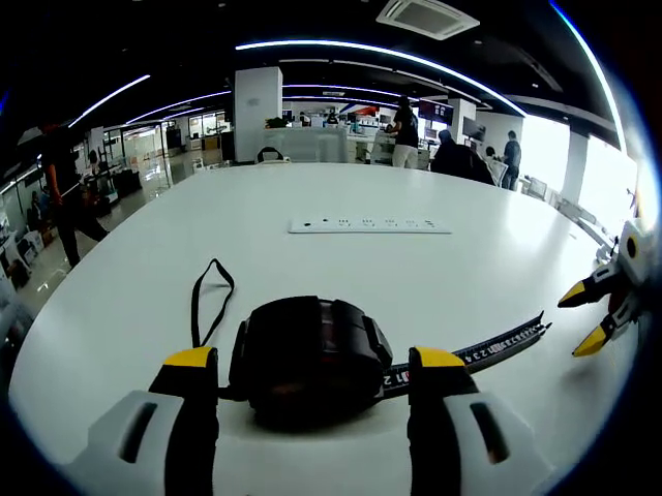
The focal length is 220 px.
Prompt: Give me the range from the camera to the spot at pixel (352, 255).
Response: 0.285 meters

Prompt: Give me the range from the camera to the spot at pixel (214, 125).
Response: 4.579 meters

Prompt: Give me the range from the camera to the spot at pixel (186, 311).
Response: 0.187 meters

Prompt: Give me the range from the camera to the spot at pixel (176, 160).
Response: 4.334 meters

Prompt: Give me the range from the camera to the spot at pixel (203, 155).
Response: 4.547 meters

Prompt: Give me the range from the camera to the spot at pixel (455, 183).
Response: 0.759 meters

